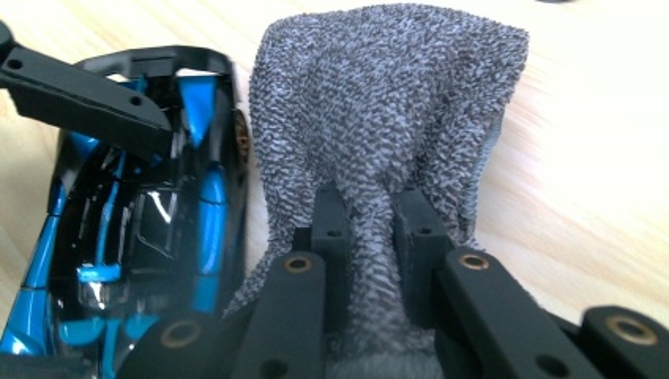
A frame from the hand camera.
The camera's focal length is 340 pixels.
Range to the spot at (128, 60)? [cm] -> 13.0 centimetres.
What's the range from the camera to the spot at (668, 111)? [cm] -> 15.5 centimetres.
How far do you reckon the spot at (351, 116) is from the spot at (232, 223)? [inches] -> 2.3 inches.
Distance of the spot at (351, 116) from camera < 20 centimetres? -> Yes.
